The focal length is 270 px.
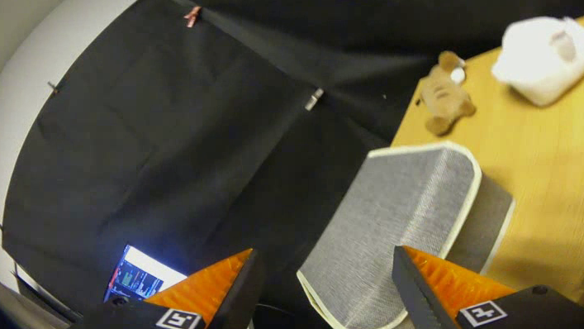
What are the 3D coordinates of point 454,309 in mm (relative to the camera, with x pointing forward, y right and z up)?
(73, 57, -64)

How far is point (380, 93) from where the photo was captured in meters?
1.017

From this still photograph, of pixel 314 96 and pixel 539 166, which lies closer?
pixel 539 166

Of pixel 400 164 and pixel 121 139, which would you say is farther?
pixel 121 139

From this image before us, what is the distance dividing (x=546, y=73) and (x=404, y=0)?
46.6 centimetres

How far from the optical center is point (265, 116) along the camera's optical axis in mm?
1074

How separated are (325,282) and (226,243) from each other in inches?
30.50

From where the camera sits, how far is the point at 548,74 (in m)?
0.243

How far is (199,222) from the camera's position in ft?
3.303

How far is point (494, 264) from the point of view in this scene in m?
0.279

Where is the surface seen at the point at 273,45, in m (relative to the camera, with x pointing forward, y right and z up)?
(1.035, -0.093, 0.563)

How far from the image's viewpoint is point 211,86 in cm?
105.6

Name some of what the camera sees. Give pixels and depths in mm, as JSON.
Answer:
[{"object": "small brown teddy bear", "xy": [443, 99], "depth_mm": 524}, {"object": "white shoe", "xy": [543, 59], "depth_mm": 238}, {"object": "storage box", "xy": [400, 223], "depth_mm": 272}]

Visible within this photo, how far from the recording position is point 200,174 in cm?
102.1

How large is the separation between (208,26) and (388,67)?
2.796 ft

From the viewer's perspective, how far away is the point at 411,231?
0.829 feet

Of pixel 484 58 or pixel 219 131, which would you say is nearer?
pixel 484 58

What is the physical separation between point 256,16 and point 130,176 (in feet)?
2.947
